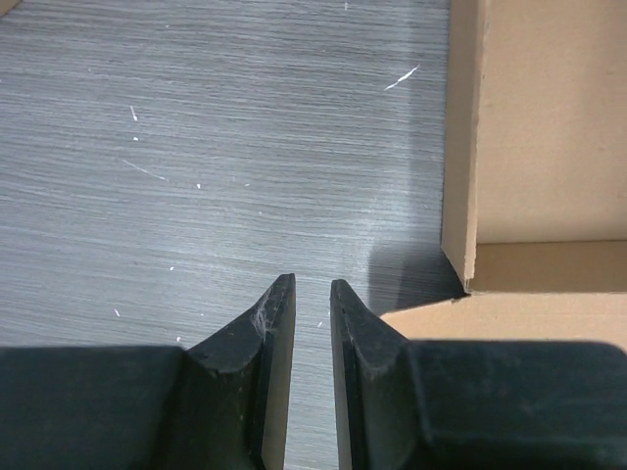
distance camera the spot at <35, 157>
approx. 0.288 metres
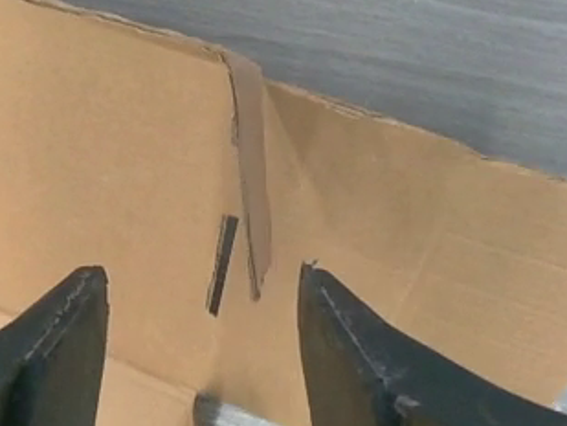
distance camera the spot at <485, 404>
approx. 0.080 metres
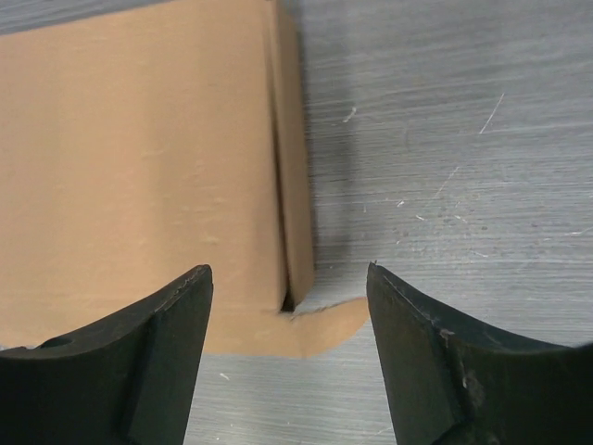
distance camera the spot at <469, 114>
approx. 0.244 metres
